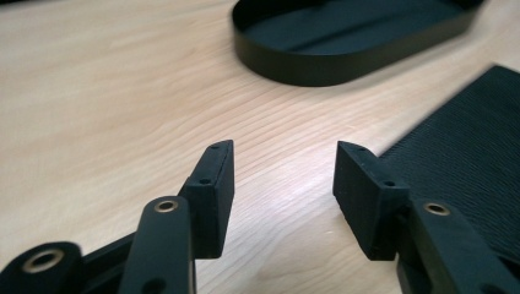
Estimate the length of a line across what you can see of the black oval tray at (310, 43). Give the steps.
Physical span ≈ 20.6 cm
Edge pixels: (234, 42), (439, 42)
Span in the image = 439 − 234 = 205 px
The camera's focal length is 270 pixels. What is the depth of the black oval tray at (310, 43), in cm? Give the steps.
Distance = focal length × physical span / span in the image = 270 × 20.6 / 205 = 27.1 cm
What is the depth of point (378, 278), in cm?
12.9
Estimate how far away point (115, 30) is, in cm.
28.7
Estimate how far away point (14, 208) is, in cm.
14.6
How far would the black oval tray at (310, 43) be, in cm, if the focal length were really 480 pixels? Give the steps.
Distance = focal length × physical span / span in the image = 480 × 20.6 / 205 = 48.2 cm
